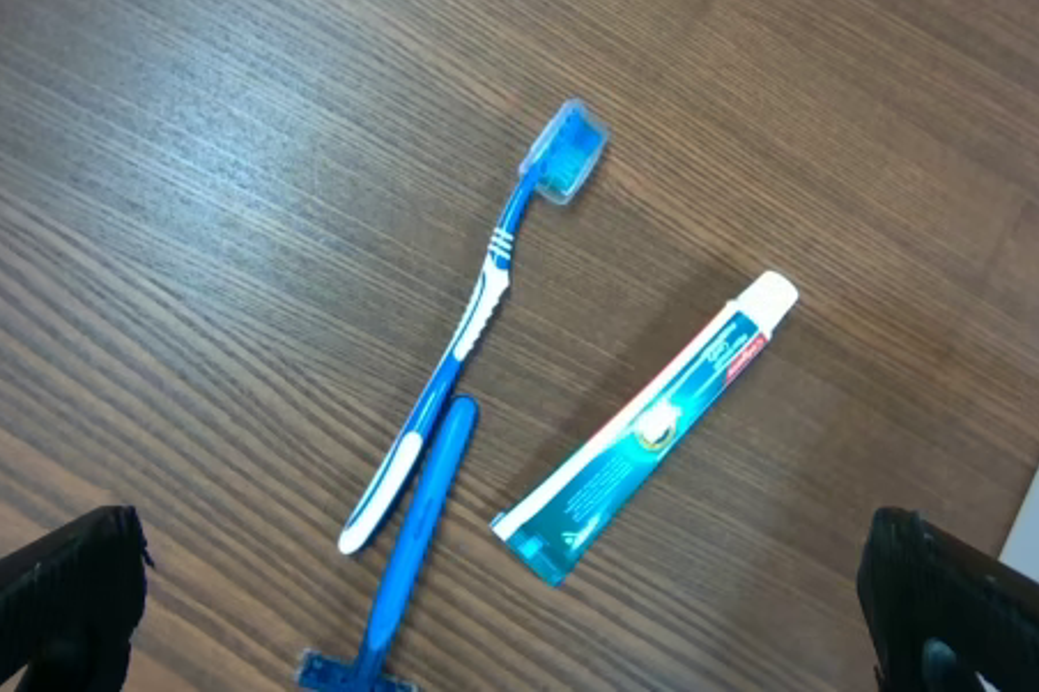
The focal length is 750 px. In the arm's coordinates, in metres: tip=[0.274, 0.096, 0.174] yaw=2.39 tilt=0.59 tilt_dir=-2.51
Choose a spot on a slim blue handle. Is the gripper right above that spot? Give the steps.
Slim blue handle: at (426, 506)
Going straight down, the gripper lands at: (442, 433)
Gap right in the image ~ -0.006 m
Gap up in the image ~ -0.026 m
Image right, in the arm's axes = (cos(yaw), sin(yaw)) = (cos(2.39), sin(2.39)) = (-0.731, 0.683)
Image up, in the arm's axes = (-sin(yaw), cos(yaw)) = (-0.683, -0.731)
Move = gap right * image right + gap up * image up = -0.006 * (-0.731, 0.683) + (-0.026) * (-0.683, -0.731) = (0.022, 0.015) m
New position = tip + move = (0.274, 0.096) + (0.022, 0.015) = (0.296, 0.111) m
Distance to move = sqrt(0.022**2 + 0.015**2) = 0.027 m
Lined up (within 0.02 m)? 0.027 >= 0.02, so no
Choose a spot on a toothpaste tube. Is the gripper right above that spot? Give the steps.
Toothpaste tube: at (548, 529)
Going straight down, the gripper lands at: (442, 433)
Gap right in the image ~ 0.038 m
Gap up in the image ~ -0.035 m
Image right, in the arm's axes = (cos(yaw), sin(yaw)) = (cos(2.39), sin(2.39)) = (-0.731, 0.683)
Image up, in the arm's axes = (-sin(yaw), cos(yaw)) = (-0.683, -0.731)
Move = gap right * image right + gap up * image up = 0.038 * (-0.731, 0.683) + (-0.035) * (-0.683, -0.731) = (-0.004, 0.052) m
New position = tip + move = (0.274, 0.096) + (-0.004, 0.052) = (0.270, 0.148) m
Distance to move = sqrt((-0.004)**2 + 0.052**2) = 0.052 m
Lined up (within 0.02 m)? 0.052 >= 0.02, so no
